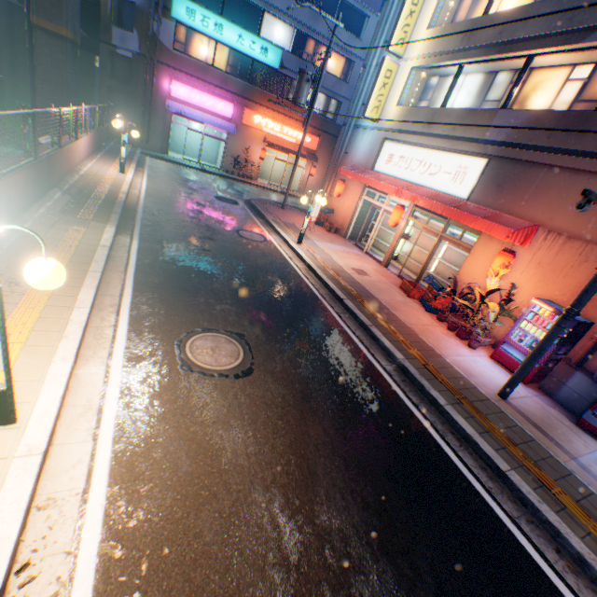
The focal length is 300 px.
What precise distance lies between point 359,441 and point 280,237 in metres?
10.5

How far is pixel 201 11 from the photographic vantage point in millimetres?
19969

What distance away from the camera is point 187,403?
4.34m

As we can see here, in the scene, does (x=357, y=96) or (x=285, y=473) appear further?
(x=357, y=96)

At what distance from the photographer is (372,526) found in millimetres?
3650

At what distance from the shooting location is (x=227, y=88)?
22703mm

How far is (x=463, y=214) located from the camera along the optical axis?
980 cm

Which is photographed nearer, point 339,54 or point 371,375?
point 371,375

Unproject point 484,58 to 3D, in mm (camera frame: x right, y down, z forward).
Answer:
(6663, -8600, 10688)

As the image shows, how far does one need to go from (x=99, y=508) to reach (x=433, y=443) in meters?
4.92

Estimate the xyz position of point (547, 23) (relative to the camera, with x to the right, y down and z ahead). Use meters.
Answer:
(7.50, -8.29, 9.01)

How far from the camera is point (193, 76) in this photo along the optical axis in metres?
21.6

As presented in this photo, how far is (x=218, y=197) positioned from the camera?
1727cm

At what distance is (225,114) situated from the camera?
2358 centimetres

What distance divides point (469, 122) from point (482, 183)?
2394 millimetres

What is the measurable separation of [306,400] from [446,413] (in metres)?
2.90

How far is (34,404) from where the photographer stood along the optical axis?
3.42 m

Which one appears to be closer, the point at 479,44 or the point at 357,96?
the point at 479,44

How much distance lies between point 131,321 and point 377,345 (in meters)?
5.61

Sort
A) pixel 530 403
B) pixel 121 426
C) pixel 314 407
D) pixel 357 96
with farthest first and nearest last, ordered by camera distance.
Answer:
pixel 357 96 > pixel 530 403 > pixel 314 407 > pixel 121 426

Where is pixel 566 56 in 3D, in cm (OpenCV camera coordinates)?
(803, -725, 894)

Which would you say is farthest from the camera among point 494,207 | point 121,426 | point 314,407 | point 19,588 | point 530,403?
point 494,207

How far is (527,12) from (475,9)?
3.90 metres
